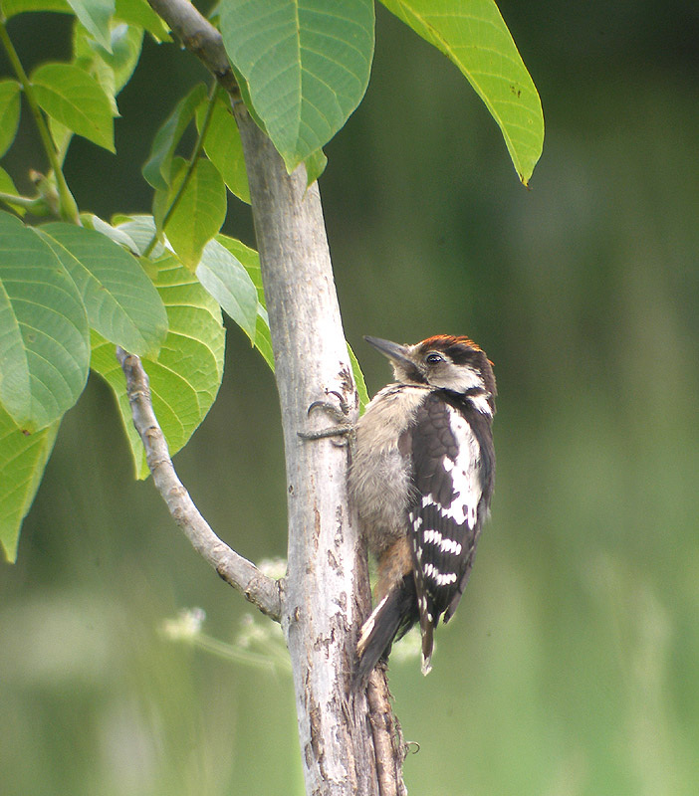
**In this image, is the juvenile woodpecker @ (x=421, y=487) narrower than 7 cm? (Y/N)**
N

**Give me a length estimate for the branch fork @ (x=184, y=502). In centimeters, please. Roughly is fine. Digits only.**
15

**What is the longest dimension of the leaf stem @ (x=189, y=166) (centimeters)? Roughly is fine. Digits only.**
9

